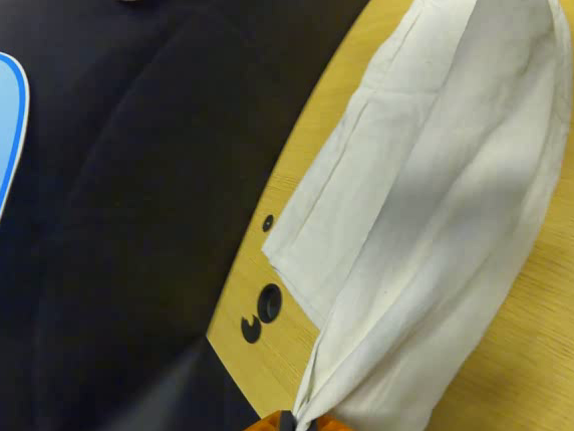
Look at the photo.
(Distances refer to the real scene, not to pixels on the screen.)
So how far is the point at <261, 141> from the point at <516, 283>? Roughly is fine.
39 centimetres
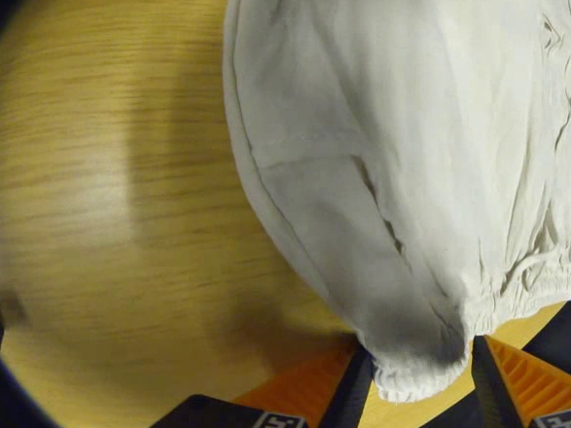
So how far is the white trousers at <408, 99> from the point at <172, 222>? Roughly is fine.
10 centimetres
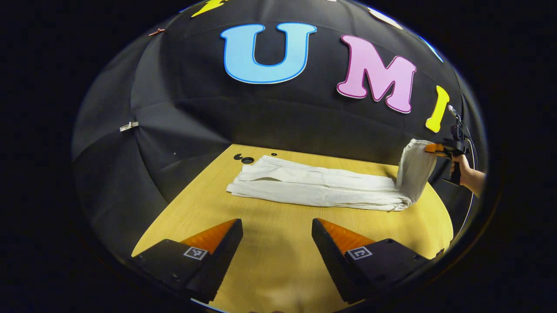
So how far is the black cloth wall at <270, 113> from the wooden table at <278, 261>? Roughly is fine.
53 centimetres
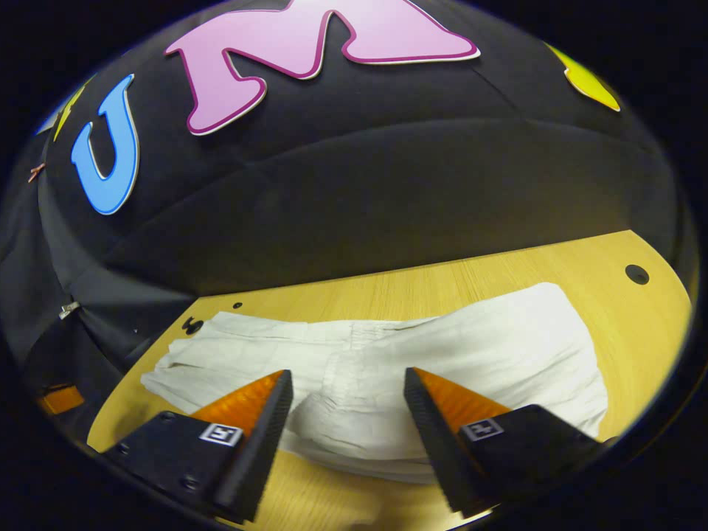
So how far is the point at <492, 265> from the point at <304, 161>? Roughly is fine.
32 centimetres
